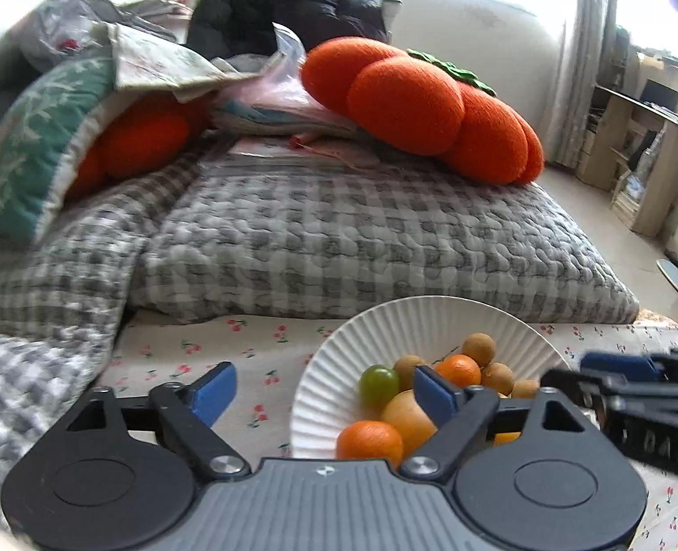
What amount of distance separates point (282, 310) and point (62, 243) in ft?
0.82

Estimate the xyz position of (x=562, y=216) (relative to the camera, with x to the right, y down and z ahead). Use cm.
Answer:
(28.9, -7.9, 35.2)

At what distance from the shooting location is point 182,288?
0.27 metres

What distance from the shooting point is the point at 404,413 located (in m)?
0.18

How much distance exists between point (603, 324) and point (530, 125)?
2.19m

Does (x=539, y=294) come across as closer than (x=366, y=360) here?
No

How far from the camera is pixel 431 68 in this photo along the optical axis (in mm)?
317

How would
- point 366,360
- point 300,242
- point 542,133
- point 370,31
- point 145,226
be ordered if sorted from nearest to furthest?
point 366,360, point 300,242, point 145,226, point 370,31, point 542,133

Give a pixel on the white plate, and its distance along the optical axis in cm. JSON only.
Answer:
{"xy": [331, 366], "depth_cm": 21.3}

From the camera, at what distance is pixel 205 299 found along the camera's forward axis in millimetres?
278

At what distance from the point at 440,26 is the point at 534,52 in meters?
0.66

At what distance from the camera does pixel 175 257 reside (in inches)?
10.52

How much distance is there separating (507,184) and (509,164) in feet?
0.23

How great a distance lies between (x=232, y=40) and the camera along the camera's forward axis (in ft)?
2.47

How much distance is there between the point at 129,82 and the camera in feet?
0.95

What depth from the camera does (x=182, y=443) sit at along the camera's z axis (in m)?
0.06

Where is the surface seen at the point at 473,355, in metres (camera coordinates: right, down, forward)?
(0.099, 0.057, 0.222)
